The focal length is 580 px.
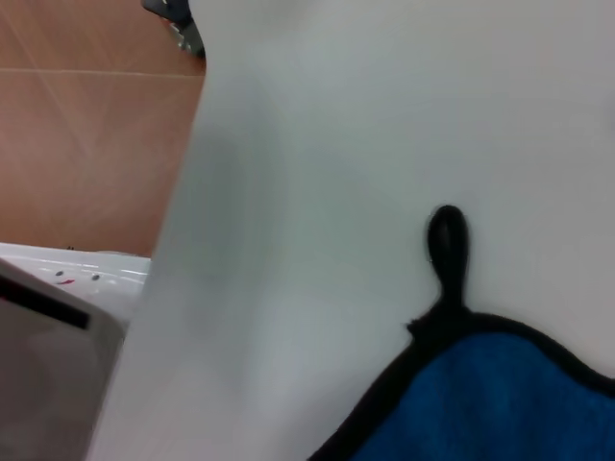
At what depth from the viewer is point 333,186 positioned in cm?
30.6

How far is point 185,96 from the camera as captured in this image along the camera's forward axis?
1.090 metres

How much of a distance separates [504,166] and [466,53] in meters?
0.073

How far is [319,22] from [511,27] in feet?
0.358

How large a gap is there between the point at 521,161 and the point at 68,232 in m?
0.914

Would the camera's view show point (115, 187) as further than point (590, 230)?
Yes

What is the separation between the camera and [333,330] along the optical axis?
0.279 metres

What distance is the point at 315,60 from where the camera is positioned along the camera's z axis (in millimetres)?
338

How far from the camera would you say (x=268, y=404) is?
0.889 ft

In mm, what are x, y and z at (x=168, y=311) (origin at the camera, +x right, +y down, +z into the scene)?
(-74, 40, 295)

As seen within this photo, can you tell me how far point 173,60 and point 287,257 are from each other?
3.031 ft

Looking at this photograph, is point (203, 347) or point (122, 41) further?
point (122, 41)

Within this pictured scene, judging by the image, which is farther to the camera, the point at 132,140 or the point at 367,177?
the point at 132,140

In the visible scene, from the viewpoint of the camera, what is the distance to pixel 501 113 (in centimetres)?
30.7

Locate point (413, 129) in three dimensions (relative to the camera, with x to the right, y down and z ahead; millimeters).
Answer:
(53, -55, 312)

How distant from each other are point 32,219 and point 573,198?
99.7 cm

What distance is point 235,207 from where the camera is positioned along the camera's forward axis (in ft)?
1.018

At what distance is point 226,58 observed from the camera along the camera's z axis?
0.348 meters

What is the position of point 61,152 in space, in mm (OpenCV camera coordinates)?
(-469, -148, 1093)

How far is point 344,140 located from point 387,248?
6.7cm

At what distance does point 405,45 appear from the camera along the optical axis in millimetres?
333
